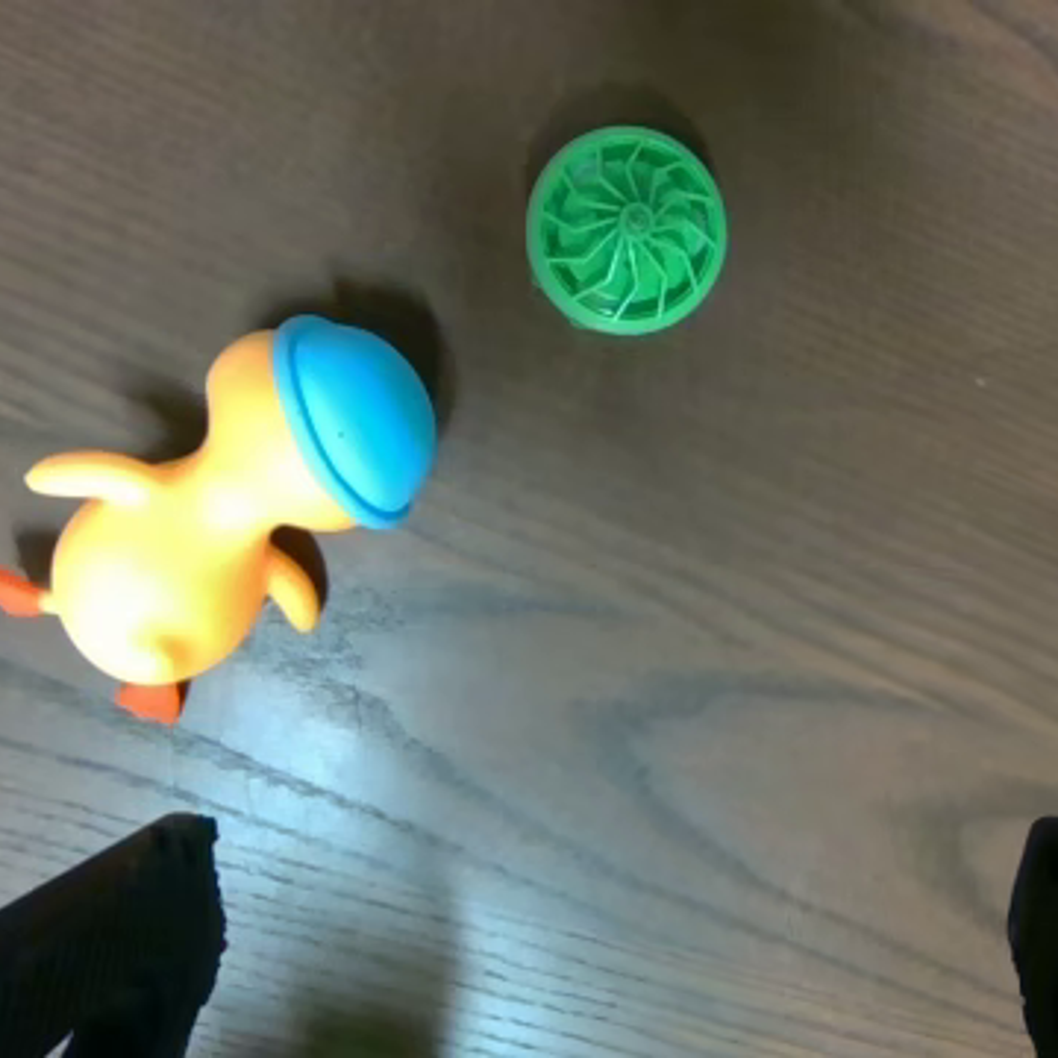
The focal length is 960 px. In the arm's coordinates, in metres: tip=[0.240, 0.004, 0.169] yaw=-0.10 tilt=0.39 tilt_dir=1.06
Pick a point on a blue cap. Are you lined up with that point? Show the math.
Blue cap: at (351, 392)
Going straight down, the gripper lands at: (496, 586)
Gap right in the image ≈ -0.035 m
Gap up in the image ≈ 0.052 m
Image right, in the arm's axes = (cos(yaw), sin(yaw)) = (cos(-0.10), sin(-0.10)) = (0.995, -0.100)
Image up, in the arm's axes = (-sin(yaw), cos(yaw)) = (0.100, 0.995)
Move = gap right × image right + gap up × image up = -0.035 × (0.995, -0.100) + 0.052 × (0.100, 0.995) = (-0.030, 0.055) m
New position = tip + move = (0.240, 0.004) + (-0.030, 0.055) = (0.210, 0.059) m
Distance to move = √((-0.030)² + 0.055²) = 0.063 m
Lined up (within 0.02 m)? 0.063 ≥ 0.02, so no
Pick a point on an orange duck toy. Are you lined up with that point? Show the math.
Orange duck toy: at (312, 459)
Going straight down, the gripper lands at: (496, 586)
Gap right in the image ≈ -0.043 m
Gap up in the image ≈ 0.037 m
Image right, in the arm's axes = (cos(yaw), sin(yaw)) = (cos(-0.10), sin(-0.10)) = (0.995, -0.100)
Image up, in the arm's axes = (-sin(yaw), cos(yaw)) = (0.100, 0.995)
Move = gap right × image right + gap up × image up = -0.043 × (0.995, -0.100) + 0.037 × (0.100, 0.995) = (-0.039, 0.041) m
New position = tip + move = (0.240, 0.004) + (-0.039, 0.041) = (0.201, 0.045) m
Distance to move = √((-0.039)² + 0.041²) = 0.057 m
Lined up (within 0.02 m)? 0.057 ≥ 0.02, so no
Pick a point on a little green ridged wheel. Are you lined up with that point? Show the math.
Little green ridged wheel: at (627, 221)
Going straight down, the gripper lands at: (496, 586)
Gap right in the image ≈ 0.031 m
Gap up in the image ≈ 0.096 m
Image right, in the arm's axes = (cos(yaw), sin(yaw)) = (cos(-0.10), sin(-0.10)) = (0.995, -0.100)
Image up, in the arm's axes = (-sin(yaw), cos(yaw)) = (0.100, 0.995)
Move = gap right × image right + gap up × image up = 0.031 × (0.995, -0.100) + 0.096 × (0.100, 0.995) = (0.040, 0.092) m
New position = tip + move = (0.240, 0.004) + (0.040, 0.092) = (0.280, 0.096) m
Distance to move = √(0.040² + 0.092²) = 0.100 m
Lined up (within 0.02 m)? 0.100 ≥ 0.02, so no
